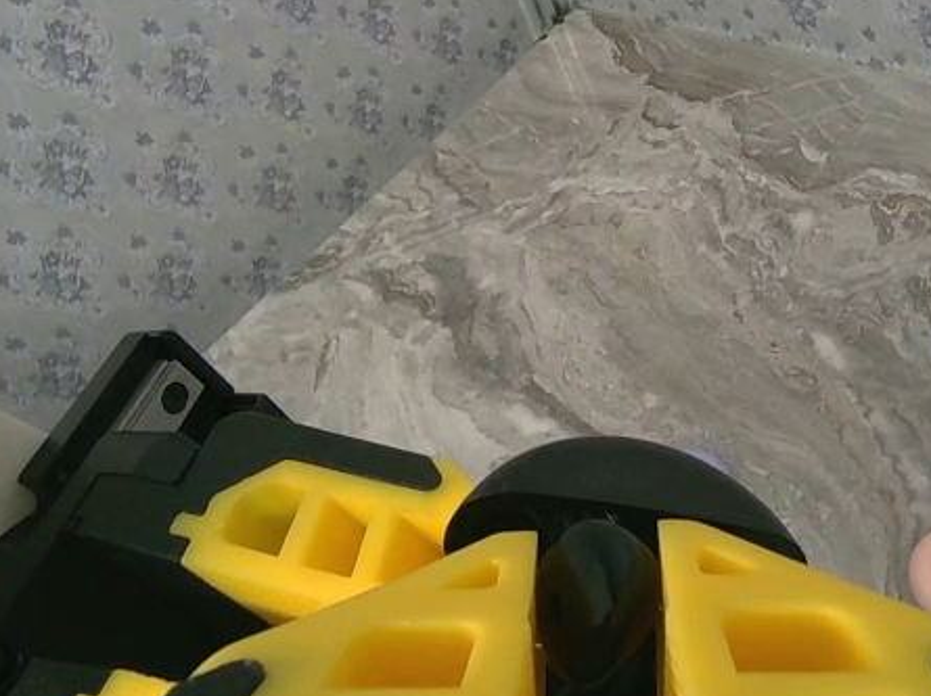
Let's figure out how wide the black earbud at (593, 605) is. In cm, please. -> 1.4 centimeters
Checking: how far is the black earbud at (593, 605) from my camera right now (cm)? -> 7.9 centimeters
